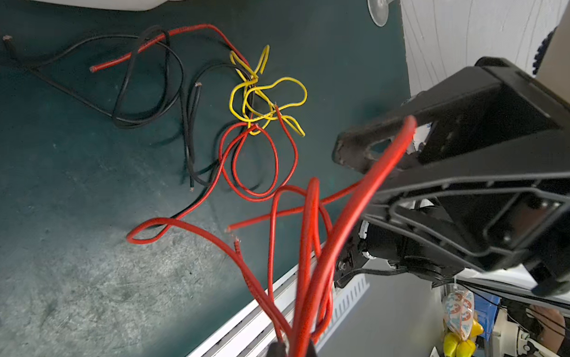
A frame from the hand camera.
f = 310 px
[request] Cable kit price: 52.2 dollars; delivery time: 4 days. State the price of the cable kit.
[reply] The cable kit costs 52.2 dollars.
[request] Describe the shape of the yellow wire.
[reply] It is bent into a tangle of irregular loops.
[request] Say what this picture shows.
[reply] Loose red, black and yellow wires lie on a dark green surface, with more red wire close to the camera and a black gripper-like part on the right.
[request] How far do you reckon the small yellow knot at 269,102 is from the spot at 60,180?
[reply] 21.0 cm
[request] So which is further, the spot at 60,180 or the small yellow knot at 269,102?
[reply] The small yellow knot at 269,102
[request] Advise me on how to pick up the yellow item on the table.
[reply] Grip one of its raised loops gently and lift slowly so that it doesn't snag on the strands around it.
